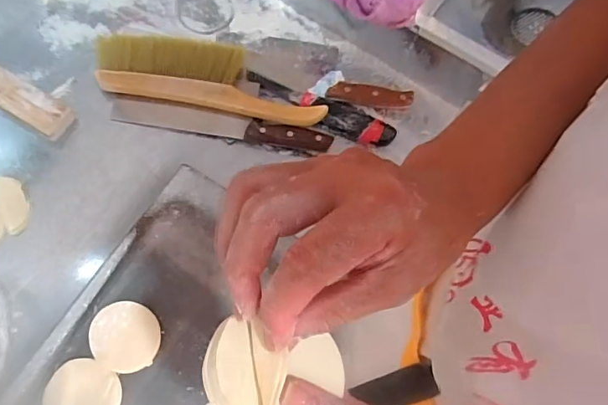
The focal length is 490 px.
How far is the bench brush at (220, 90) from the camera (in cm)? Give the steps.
Edge pixels: (96, 68), (326, 107)
Real size parallel to the image plane: about 34.8 cm
Apparent size = sqrt((326 - 96)^2 + (107 - 68)^2) = 233 px
Depth = focal length * real size / apparent size = 490 * 34.8 / 233 = 73.2 cm
